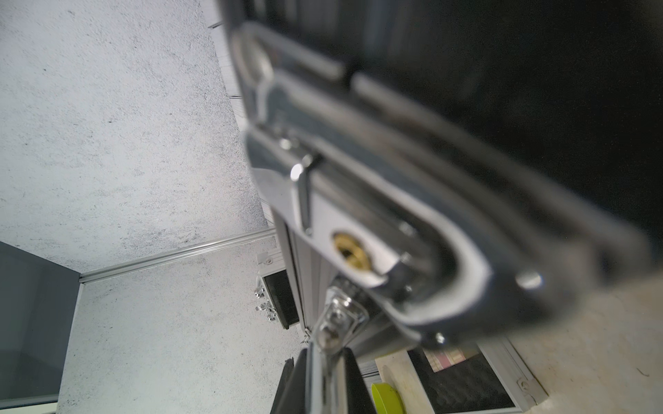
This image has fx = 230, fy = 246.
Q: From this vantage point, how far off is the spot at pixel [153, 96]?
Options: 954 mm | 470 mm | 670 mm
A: 470 mm
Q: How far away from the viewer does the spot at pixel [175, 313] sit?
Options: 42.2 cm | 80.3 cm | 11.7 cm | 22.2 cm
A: 80.3 cm
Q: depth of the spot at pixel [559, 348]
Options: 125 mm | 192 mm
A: 192 mm
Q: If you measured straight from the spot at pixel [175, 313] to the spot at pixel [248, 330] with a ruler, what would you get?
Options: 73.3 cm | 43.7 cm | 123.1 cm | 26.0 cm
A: 26.0 cm
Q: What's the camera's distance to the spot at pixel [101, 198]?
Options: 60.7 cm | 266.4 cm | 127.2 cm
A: 60.7 cm
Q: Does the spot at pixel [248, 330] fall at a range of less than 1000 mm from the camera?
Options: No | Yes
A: Yes
